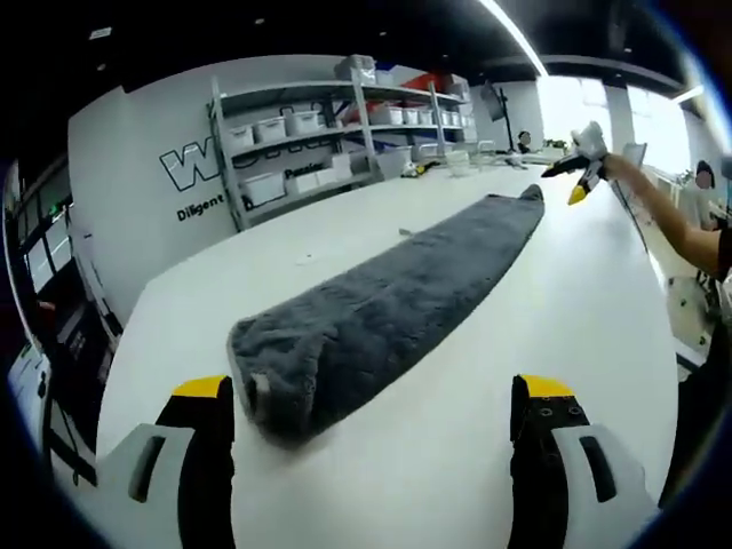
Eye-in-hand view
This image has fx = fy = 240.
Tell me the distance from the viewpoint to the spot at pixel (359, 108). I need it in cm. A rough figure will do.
216 centimetres
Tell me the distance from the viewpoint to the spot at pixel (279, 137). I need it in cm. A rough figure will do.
191 centimetres
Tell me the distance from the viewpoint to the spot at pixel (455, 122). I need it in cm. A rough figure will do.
342 centimetres
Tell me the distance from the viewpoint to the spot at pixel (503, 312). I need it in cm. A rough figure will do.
22 centimetres
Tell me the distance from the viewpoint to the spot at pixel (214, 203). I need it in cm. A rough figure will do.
204 centimetres
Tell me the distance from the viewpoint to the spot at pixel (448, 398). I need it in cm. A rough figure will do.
15 centimetres
